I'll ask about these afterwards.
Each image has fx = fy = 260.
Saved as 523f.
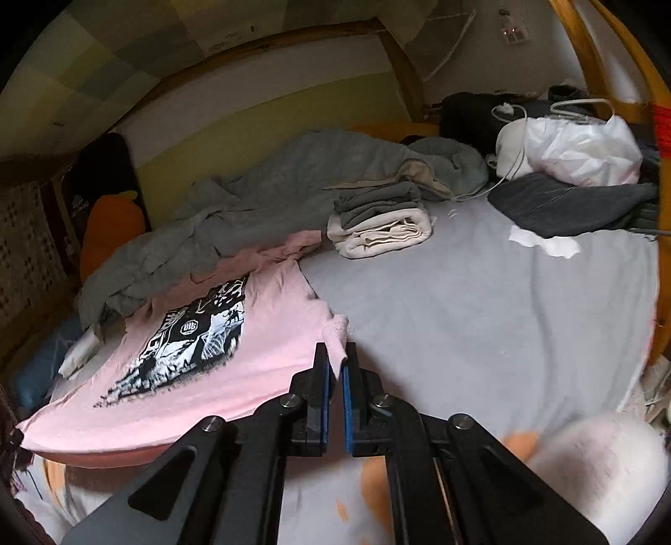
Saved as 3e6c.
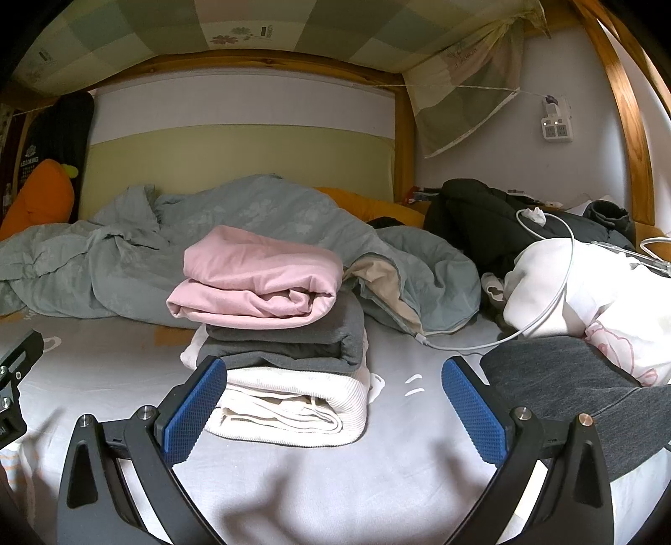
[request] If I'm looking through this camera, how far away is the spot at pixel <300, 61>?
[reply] Approx. 78.1 centimetres
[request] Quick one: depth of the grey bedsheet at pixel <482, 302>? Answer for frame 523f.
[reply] Approx. 23.1 centimetres
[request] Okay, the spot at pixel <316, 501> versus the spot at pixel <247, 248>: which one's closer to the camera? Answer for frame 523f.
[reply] The spot at pixel <316, 501>
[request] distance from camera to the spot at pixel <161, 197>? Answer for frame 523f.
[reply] Approx. 99.8 centimetres
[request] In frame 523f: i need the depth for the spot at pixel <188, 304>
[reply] Approx. 51.7 centimetres
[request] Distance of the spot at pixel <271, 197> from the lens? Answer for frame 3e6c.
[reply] Approx. 66.8 centimetres
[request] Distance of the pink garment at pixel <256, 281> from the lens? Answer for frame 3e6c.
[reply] Approx. 18.5 centimetres
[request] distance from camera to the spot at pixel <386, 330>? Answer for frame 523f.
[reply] Approx. 25.5 centimetres
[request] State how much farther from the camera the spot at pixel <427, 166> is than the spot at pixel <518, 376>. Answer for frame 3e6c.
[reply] Approx. 75.3 centimetres
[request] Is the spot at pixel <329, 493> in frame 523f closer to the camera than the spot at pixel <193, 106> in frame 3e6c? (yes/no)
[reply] Yes
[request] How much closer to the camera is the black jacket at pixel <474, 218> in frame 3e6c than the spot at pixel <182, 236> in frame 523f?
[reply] 28.9 centimetres
